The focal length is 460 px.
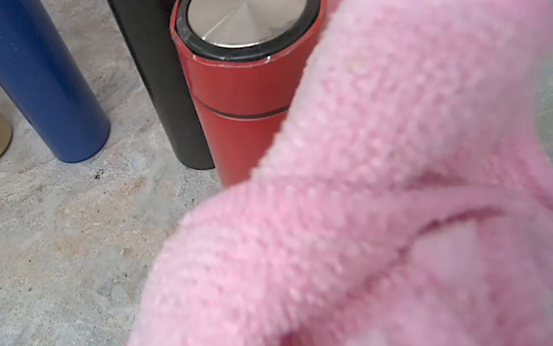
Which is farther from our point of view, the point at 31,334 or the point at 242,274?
the point at 31,334

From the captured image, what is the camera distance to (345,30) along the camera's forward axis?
0.072m

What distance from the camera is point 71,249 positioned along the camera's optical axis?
1.248 feet

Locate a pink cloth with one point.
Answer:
(367, 250)

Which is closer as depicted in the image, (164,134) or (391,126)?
(391,126)

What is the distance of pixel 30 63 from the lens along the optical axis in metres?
0.330

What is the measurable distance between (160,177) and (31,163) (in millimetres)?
146

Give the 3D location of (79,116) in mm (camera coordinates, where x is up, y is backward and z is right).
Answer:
(47, -393, -183)

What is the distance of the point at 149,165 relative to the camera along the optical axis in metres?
0.417

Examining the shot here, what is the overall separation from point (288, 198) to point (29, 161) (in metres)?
0.448

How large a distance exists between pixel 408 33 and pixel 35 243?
1.328 feet

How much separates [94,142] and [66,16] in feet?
0.739

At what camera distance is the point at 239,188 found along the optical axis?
0.230 ft

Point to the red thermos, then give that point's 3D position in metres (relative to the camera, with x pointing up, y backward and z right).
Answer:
[241, 80], at (0.034, -0.176, -0.015)

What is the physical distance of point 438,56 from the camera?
6.6 centimetres

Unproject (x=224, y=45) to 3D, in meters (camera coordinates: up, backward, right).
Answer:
(0.046, -0.172, -0.021)

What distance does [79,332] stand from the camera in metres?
0.345

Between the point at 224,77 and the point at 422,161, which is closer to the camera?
the point at 422,161

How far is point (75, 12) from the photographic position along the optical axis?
0.544 meters
